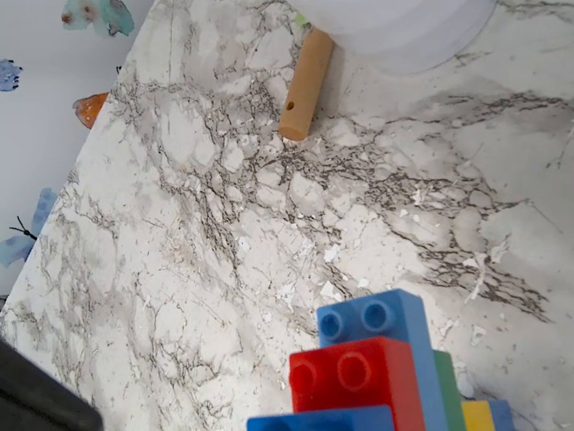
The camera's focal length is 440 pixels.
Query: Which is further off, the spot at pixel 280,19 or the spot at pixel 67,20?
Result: The spot at pixel 67,20
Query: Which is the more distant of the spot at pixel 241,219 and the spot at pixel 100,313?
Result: The spot at pixel 100,313
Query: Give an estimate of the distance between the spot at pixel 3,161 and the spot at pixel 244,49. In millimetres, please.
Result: 393 millimeters
